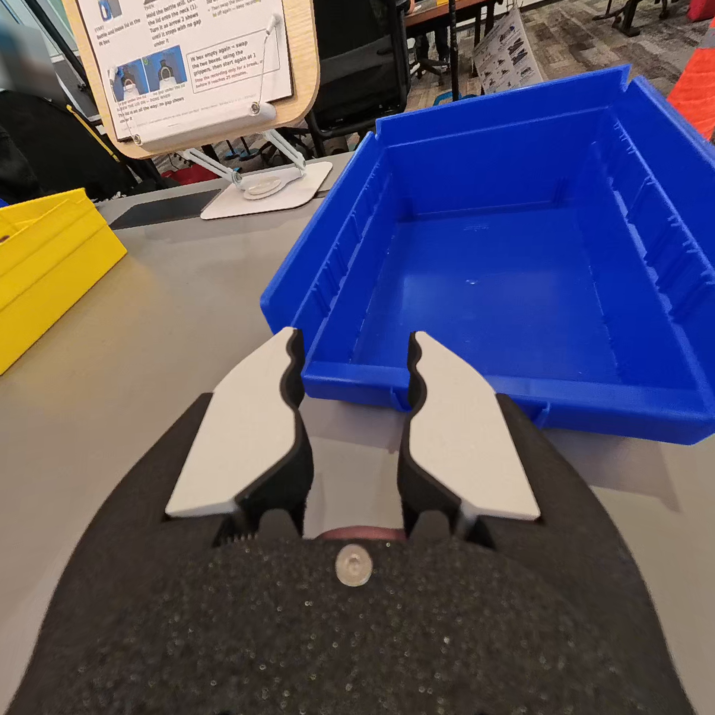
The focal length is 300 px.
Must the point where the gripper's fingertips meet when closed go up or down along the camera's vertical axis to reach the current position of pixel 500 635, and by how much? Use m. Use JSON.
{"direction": "down", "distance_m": 0.049}

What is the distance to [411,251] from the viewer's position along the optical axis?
1.071ft

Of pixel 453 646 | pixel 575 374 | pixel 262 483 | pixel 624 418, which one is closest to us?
pixel 453 646

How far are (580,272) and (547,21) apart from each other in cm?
562.4

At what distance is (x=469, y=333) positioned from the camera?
0.793 ft

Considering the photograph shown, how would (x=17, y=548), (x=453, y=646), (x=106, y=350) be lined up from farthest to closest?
(x=106, y=350)
(x=17, y=548)
(x=453, y=646)

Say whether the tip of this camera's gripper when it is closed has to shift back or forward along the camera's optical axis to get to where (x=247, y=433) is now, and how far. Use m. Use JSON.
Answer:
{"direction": "back", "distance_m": 0.066}

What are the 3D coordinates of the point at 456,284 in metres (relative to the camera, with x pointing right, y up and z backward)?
(0.092, 0.068, -0.279)

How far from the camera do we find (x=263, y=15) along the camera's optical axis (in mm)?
338

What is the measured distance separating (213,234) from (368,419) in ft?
1.45

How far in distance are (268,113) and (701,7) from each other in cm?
425.1

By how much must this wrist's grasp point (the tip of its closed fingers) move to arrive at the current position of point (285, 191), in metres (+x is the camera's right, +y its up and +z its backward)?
(-0.124, 0.276, -0.376)

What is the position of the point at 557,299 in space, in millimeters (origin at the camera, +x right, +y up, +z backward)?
(160, 46, -241)

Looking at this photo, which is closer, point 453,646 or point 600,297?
point 453,646

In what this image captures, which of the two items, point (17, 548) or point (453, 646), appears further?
point (17, 548)

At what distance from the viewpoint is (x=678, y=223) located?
15.5cm

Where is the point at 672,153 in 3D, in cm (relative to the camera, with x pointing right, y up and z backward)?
(17.7, 11.5, -16.9)

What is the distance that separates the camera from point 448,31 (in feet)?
9.70

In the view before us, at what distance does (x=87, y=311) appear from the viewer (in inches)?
16.83

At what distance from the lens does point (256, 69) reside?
359 millimetres

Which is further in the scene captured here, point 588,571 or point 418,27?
point 418,27

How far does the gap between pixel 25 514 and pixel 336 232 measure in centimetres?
33.0

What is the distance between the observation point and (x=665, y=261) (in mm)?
163

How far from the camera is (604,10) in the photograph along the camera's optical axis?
3286mm

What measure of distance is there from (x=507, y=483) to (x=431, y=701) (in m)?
0.04

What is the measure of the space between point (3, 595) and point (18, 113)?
7.146 ft

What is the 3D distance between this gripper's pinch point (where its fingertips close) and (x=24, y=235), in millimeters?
511
